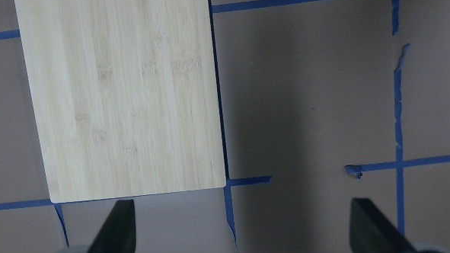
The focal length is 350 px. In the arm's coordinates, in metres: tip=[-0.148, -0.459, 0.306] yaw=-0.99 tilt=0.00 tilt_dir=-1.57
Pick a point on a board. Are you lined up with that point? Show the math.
Board: at (114, 17)
Where the gripper would land: (222, 97)
Offset right in the image ≈ -0.135 m
Offset up in the image ≈ 0.108 m
Image right, in the arm's axes = (cos(yaw), sin(yaw)) = (cos(-0.99), sin(-0.99)) = (0.549, -0.836)
Image up, in the arm's axes = (-sin(yaw), cos(yaw)) = (0.836, 0.549)
Move = offset right · image right + offset up · image up = -0.135 · (0.549, -0.836) + 0.108 · (0.836, 0.549) = (0.016, 0.172) m
New position = tip + move = (-0.148, -0.459) + (0.016, 0.172) = (-0.132, -0.287) m
Length of the move = √(0.016² + 0.172²) = 0.173 m
Lined up (within 0.02 m)? 0.173 ≥ 0.02, so no
